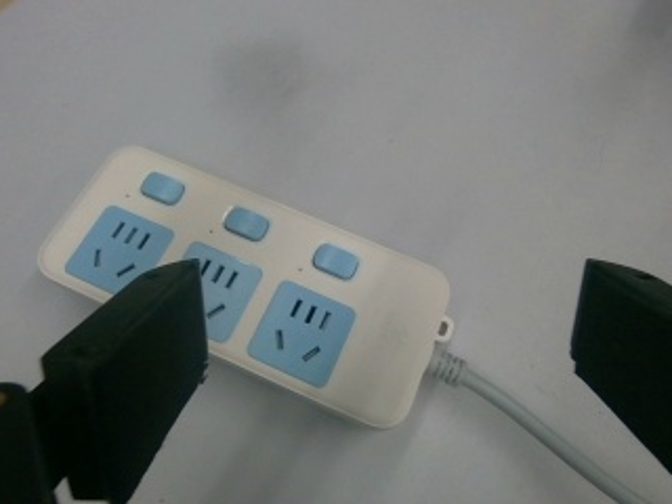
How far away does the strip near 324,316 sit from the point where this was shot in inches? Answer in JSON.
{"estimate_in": 7.3}
